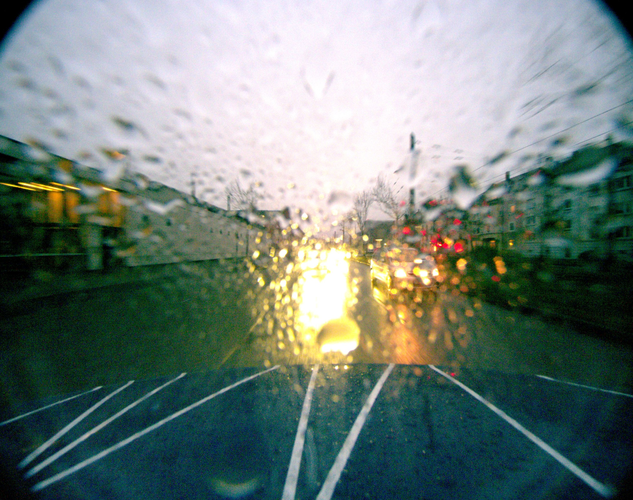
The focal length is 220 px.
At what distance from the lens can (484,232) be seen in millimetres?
49981

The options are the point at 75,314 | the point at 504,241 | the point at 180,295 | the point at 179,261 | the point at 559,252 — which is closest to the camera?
the point at 75,314

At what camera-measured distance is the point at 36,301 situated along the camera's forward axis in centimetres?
637

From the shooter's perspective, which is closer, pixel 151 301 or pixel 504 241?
pixel 151 301

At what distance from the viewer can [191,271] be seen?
15.0 m

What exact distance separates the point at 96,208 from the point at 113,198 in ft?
7.81

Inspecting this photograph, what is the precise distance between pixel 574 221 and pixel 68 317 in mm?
52108

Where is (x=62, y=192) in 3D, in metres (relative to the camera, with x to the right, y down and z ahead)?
(-16.19, -3.76, 14.07)

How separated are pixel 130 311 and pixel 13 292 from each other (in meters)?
5.38

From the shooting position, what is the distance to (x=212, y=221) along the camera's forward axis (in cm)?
2515

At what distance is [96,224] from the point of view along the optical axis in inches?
479

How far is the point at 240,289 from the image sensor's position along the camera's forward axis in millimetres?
9170

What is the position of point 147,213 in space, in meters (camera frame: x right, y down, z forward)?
(-12.07, -2.76, 15.79)

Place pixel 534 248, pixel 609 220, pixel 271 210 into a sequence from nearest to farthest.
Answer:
pixel 609 220 < pixel 534 248 < pixel 271 210

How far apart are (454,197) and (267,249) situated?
37.1 meters

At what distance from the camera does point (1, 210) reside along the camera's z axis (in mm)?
12020

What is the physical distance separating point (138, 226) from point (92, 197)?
3.29 metres

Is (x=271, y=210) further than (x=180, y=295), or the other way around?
(x=271, y=210)

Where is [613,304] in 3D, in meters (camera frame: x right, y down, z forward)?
(7.27, 1.28, 5.46)

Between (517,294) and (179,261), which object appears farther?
(179,261)

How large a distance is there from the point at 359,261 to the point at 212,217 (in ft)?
58.8

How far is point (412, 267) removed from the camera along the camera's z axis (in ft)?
26.2

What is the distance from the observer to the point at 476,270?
14.7 m
